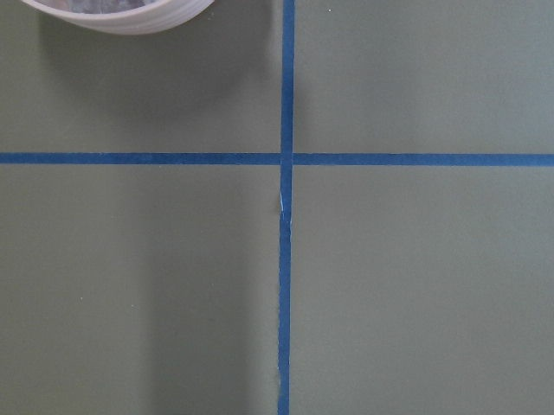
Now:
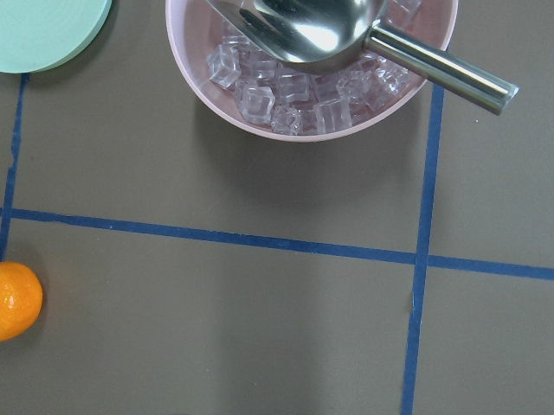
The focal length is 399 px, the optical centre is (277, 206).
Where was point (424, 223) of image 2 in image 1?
[286, 121]
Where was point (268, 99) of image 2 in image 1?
out of view
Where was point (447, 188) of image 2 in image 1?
[306, 83]
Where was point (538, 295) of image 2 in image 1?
[402, 181]
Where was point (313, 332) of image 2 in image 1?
[186, 245]
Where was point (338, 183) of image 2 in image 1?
[196, 89]
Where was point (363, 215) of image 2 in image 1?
[224, 120]
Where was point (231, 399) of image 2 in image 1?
[110, 323]
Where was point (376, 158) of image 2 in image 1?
[233, 59]
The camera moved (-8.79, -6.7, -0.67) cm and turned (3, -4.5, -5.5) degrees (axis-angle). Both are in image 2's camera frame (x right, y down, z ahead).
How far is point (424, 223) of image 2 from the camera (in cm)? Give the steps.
In image 1: (286, 121)
Lens distortion: small
Corrected for the turn = (286, 121) rotated by (-3, 4.5, 5.5) degrees = (324, 145)
Disparity in x = 324 - 424 = -100 px
Pixels from centre = 324 - 277 = 47 px
Depth = (focal length × move right - pixels from centre × move ahead) / disparity = (399 × (-8.79) - 47 × (-0.67)) / (-100) = (-3507.21 - (-31.49)) / (-100) = -3475.72 / (-100) = 34.8 cm
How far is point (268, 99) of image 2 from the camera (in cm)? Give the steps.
In image 1: out of view, so can't triangulate
Estimated depth ≈ 32.0 cm
